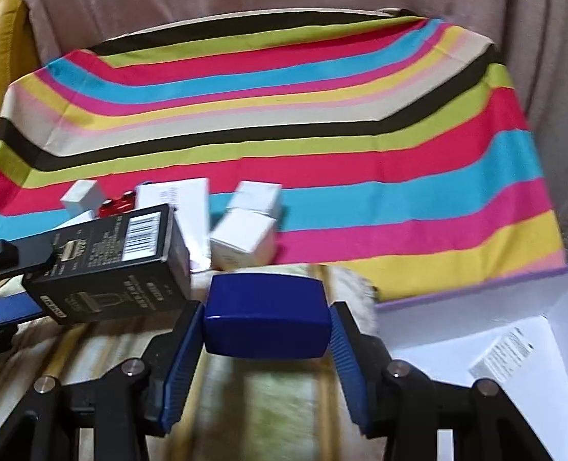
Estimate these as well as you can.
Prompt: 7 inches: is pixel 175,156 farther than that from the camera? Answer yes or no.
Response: yes

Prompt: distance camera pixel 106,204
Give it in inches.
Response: 11.4 inches

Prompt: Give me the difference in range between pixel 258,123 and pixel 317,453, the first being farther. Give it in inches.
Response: 13.3 inches

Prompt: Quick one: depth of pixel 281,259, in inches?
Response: 10.8 inches

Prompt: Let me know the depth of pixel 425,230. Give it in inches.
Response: 11.2 inches

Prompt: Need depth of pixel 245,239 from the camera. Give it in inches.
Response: 9.5 inches

